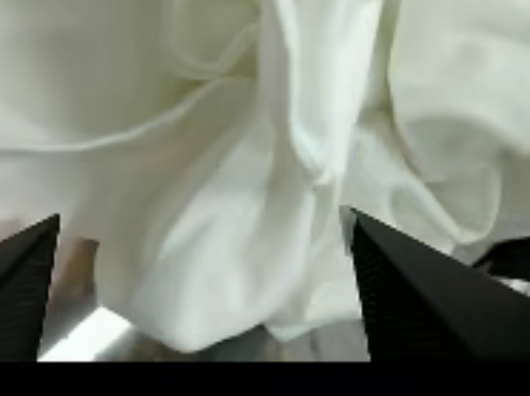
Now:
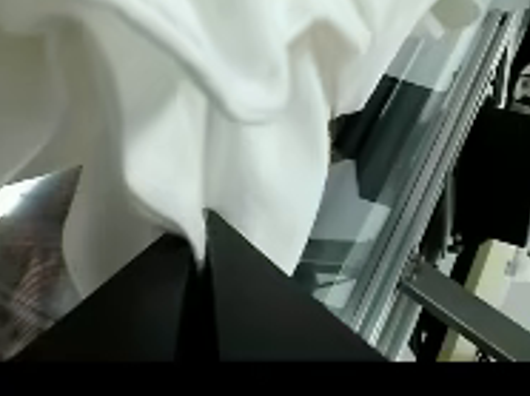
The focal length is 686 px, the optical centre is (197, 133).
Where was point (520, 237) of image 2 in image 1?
out of view
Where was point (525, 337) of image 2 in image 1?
out of view
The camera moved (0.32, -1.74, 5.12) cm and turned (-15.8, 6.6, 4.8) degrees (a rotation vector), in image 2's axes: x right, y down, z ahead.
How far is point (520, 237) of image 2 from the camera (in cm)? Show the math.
Match in image 1: out of view, so can't triangulate
Depth: about 68.8 cm
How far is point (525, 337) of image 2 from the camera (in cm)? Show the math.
Match in image 1: out of view, so can't triangulate
Depth: about 52.9 cm
